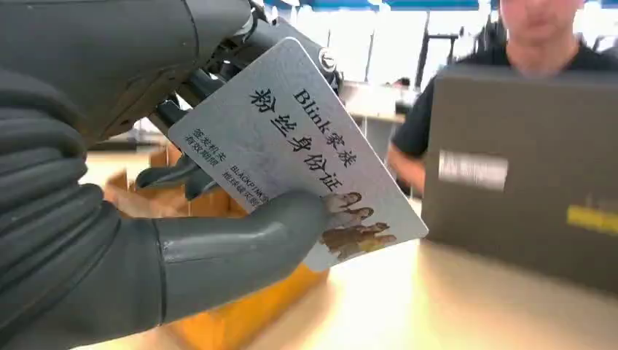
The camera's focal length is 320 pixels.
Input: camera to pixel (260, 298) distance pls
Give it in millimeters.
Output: About 253mm from the camera.
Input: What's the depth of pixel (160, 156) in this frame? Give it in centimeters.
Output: I'd say 36.7cm.
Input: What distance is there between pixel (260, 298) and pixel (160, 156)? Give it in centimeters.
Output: Just about 21.8cm.
